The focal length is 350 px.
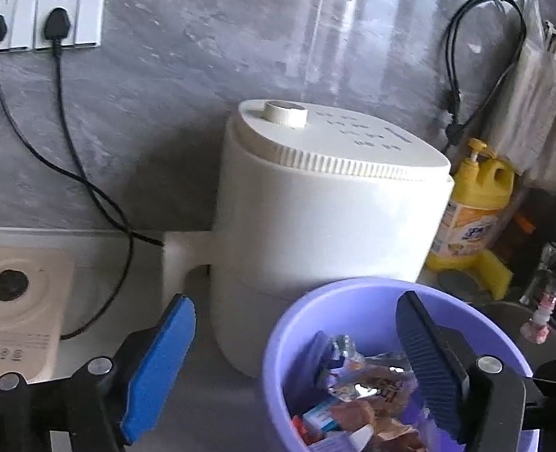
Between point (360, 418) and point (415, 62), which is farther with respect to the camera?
point (415, 62)

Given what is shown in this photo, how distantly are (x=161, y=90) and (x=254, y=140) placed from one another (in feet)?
0.657

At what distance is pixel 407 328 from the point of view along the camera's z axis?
4.10 inches

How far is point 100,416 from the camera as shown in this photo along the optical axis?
2.36 inches

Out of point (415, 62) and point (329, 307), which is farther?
point (415, 62)

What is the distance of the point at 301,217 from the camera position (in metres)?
0.236

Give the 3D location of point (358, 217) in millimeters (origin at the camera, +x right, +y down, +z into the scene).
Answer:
(57, -6, 239)

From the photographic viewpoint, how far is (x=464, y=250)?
1.785 ft

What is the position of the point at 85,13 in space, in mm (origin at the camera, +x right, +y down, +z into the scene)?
(-218, -231, 284)

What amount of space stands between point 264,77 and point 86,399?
39.7cm

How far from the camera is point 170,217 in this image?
461 millimetres

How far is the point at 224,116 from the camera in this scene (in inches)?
16.01

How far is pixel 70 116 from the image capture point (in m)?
0.350

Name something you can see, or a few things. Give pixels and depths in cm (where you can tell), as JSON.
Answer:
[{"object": "purple basin", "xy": [288, 336], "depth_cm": 20.6}, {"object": "small scale", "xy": [1, 320]}, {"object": "white appliance", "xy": [327, 208], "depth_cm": 23.2}]

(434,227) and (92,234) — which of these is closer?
(434,227)

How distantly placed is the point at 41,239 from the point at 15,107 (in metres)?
0.189

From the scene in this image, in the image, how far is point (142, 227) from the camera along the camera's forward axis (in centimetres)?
45.7
